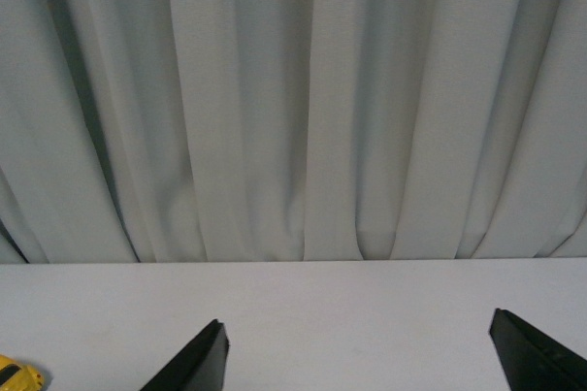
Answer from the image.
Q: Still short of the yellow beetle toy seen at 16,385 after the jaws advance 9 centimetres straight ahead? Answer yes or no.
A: yes
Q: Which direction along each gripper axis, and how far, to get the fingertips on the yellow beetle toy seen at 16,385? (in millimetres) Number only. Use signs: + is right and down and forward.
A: (-290, 237, 168)
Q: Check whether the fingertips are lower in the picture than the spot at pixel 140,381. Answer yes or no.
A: no
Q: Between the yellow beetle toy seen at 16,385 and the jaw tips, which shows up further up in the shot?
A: the jaw tips
